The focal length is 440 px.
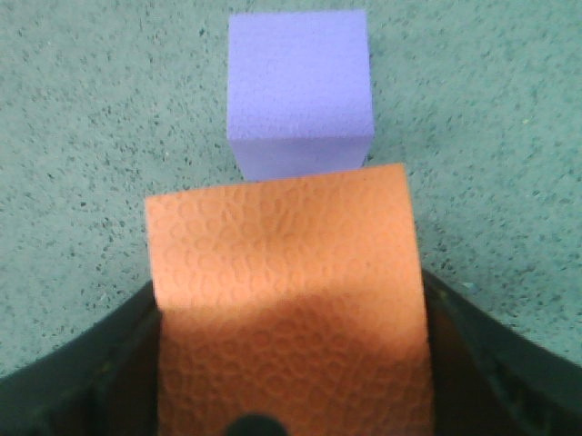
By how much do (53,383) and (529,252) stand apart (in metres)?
0.219

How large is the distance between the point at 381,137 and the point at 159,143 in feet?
0.395

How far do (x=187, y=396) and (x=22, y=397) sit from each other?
3.5cm

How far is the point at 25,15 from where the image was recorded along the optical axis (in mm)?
268

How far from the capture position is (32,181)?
24.0cm

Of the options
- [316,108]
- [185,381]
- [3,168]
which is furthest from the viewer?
[3,168]

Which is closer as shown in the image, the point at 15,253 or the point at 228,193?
the point at 228,193

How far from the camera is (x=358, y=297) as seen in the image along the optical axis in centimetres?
9.6

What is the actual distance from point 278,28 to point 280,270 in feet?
0.427

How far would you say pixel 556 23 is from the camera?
25.6 centimetres

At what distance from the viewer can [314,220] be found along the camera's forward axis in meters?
0.099

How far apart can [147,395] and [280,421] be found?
27mm

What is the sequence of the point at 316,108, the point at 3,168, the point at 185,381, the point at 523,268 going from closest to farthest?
1. the point at 185,381
2. the point at 316,108
3. the point at 523,268
4. the point at 3,168

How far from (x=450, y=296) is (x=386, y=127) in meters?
0.158

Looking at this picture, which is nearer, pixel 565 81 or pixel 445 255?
pixel 445 255

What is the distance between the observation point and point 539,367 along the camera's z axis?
7.2 cm

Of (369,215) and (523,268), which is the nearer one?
(369,215)

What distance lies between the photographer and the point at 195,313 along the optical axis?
3.72 inches

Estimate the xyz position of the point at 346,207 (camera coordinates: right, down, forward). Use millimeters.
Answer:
(12, 2, 100)

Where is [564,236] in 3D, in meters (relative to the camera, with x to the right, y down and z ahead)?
(0.136, 0.019, 0.224)

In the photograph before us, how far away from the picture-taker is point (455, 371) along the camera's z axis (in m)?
0.085

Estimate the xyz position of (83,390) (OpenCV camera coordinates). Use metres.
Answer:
(-0.031, 0.028, 0.066)

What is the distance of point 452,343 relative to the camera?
0.087 m
